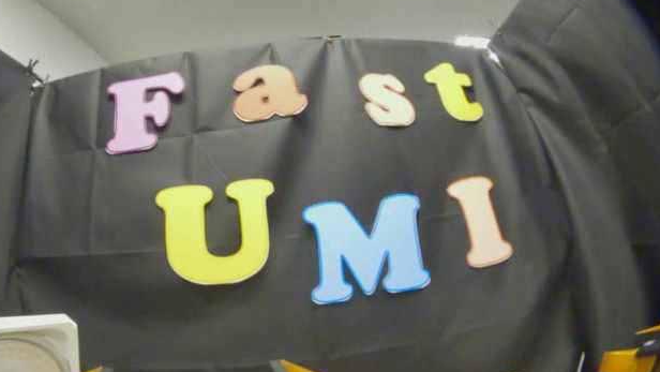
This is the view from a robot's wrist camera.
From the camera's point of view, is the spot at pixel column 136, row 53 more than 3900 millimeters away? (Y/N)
N.
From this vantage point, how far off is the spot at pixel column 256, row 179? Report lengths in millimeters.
1004 millimeters.
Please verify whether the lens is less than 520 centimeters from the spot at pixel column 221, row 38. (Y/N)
Y.
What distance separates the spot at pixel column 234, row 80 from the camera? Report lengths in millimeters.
1162 millimeters.
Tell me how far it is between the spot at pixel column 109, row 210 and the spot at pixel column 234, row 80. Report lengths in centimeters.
68.3 centimeters.
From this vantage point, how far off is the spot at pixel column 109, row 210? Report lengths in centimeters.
90.3 centimeters.
